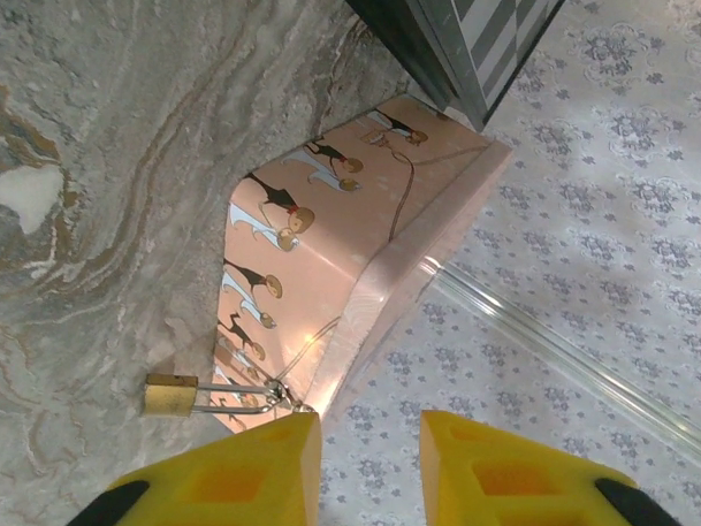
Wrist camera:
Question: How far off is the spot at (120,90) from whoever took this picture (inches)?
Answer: 4.9 in

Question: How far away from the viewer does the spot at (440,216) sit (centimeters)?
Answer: 21.6 cm

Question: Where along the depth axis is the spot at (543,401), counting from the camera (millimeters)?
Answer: 781 mm

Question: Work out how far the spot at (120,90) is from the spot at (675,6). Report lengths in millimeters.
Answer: 447 mm

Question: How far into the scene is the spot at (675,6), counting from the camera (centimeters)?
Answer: 36.9 cm

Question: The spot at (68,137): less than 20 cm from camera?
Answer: Yes

